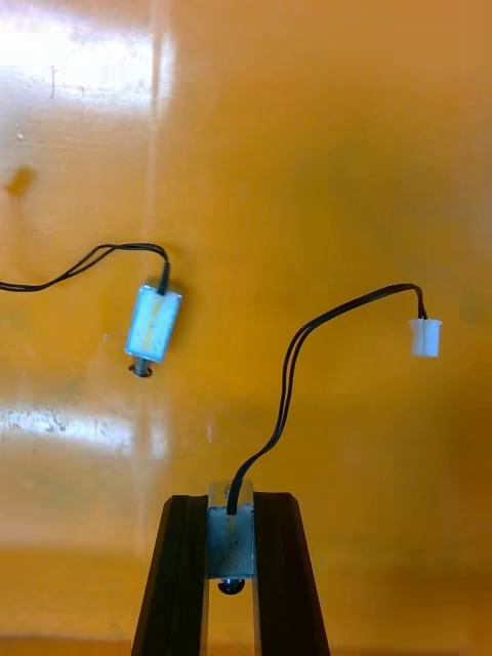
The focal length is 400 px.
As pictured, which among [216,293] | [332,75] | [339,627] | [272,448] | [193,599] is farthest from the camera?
[339,627]

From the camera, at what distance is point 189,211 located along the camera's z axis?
0.109 m

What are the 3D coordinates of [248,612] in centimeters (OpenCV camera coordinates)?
(0.5, 12.6, 17.1)

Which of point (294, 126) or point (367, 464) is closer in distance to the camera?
point (294, 126)

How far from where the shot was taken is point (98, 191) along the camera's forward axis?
0.107 metres

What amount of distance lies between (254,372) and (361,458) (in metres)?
0.052

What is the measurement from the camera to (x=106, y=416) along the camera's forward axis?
132mm

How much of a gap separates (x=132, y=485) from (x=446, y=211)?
0.442 ft

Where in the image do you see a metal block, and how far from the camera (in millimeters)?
(154, 323), 110 millimeters

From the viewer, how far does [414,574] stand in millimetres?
164

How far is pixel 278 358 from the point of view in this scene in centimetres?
12.6

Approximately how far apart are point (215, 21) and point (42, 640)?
0.783 feet

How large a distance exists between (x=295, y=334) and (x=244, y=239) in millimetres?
33

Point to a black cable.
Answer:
[292,369]

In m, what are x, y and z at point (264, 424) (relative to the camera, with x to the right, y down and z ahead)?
(0.010, 0.036, 0.135)

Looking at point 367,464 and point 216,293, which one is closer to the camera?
point 216,293

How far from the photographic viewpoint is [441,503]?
150 mm

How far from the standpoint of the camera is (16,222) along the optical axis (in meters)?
0.109

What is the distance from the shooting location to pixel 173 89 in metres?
0.098
